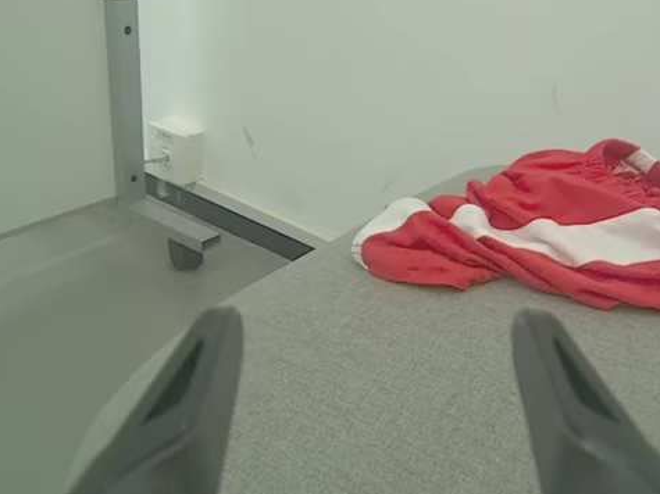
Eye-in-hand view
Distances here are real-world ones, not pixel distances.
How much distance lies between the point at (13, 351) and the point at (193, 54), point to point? It comes to 53.1 centimetres.
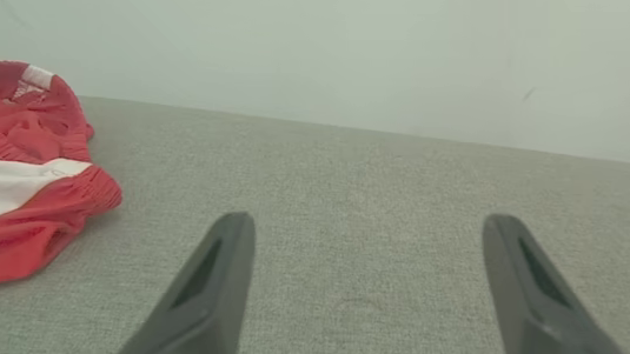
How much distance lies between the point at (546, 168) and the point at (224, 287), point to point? It comes to 40.6 centimetres.
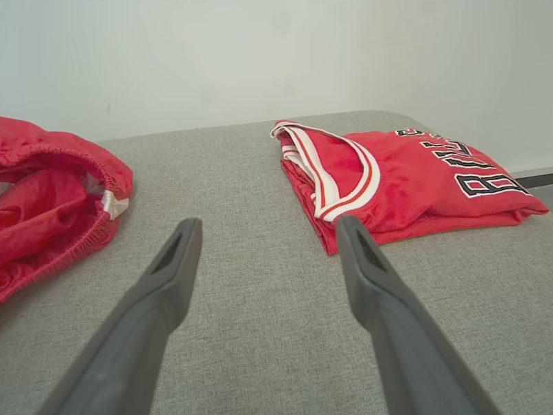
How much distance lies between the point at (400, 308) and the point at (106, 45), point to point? It comes to 66.7 centimetres.
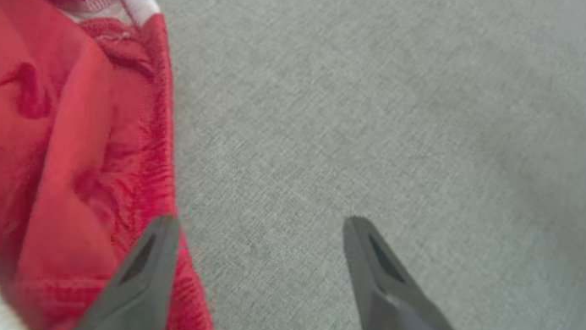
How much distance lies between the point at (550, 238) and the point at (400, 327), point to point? It comes to 14.7 centimetres.
